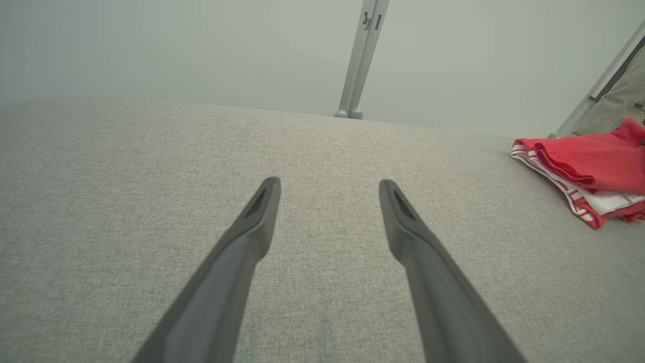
[request] in the picture how much farther away the point at <424, 18> is than the point at <315, 308>
Report lengths in cm. Digits only.
[reply] 45.2
[request] please estimate depth for the point at <425, 32>
Report lengths in cm. Digits only.
[reply] 64.0
[request] Estimate depth: the point at <229, 152>. Report lengths in cm. Digits only.
[reply] 27.2
